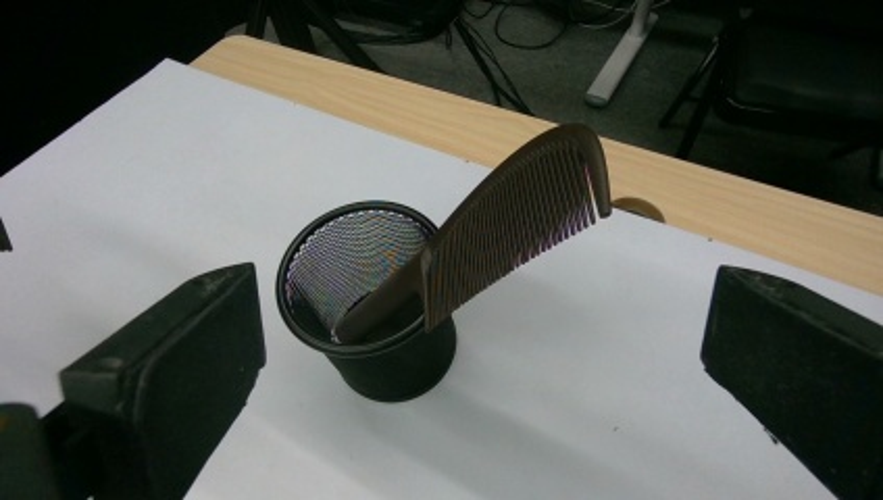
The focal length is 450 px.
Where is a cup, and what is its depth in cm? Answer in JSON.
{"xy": [359, 242], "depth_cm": 27.7}
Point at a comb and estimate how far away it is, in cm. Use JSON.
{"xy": [525, 209], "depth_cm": 16.5}
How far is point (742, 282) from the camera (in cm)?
7.8
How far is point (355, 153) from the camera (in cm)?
41.7
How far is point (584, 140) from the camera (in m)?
0.148
